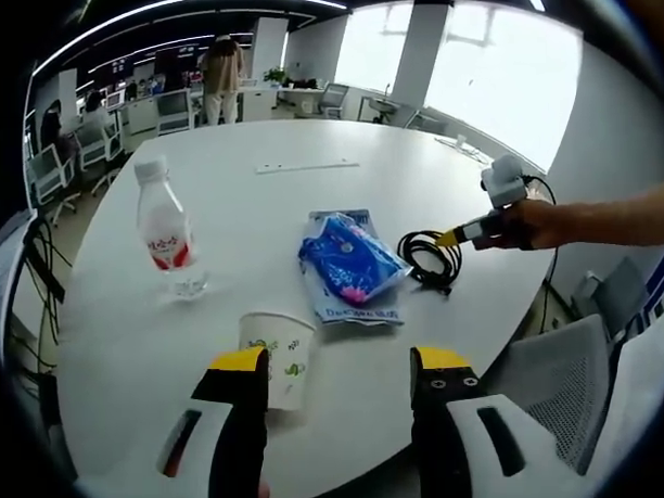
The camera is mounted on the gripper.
Prompt: I need to know: is the blue packet at pixel 348,263 nearer the camera than the white table at pixel 344,187 is? (Y/N)
Response: Y.

Prompt: In this picture, how far from the camera is the point at 171,339?
Response: Approx. 0.199 metres.

Prompt: Along the viewing direction, how far away is the paper cup at pixel 277,358?
Response: Approx. 0.162 metres.

Prompt: How far back is the point at 331,220 relative to the point at 410,419, as seen by the camera?
Response: Approx. 0.145 metres.

Prompt: closer one? the point at 234,281 / the point at 170,271
Response: The point at 170,271.

Prompt: Estimate the true distance between the point at 234,281 and the white table at pixel 344,187.
Response: Approx. 0.332 metres.

Prompt: Work out which of the point at 346,295 and the point at 281,171 is closer to the camera.
Response: The point at 346,295.

Prompt: Can you measure the blue packet at pixel 348,263 to the paper cup at pixel 277,358?
Response: Approx. 0.164 metres.

